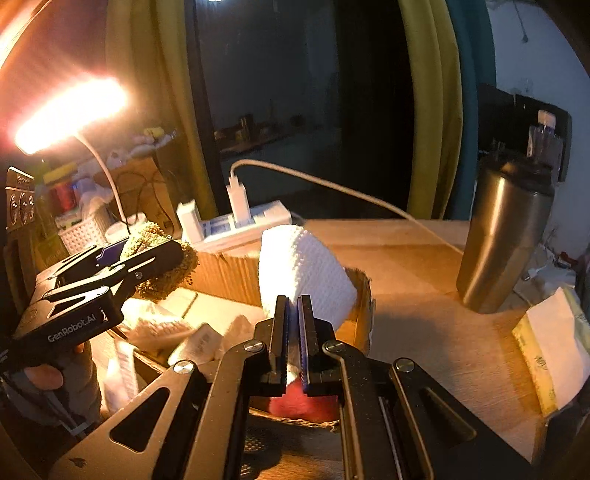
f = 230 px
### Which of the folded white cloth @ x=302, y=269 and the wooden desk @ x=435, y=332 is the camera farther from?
the wooden desk

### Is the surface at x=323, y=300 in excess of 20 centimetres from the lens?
no

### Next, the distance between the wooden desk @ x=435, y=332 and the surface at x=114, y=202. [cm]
55.0 centimetres

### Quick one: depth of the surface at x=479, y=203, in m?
0.160 metres

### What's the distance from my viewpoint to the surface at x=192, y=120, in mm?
403 millimetres

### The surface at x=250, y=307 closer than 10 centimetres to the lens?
no

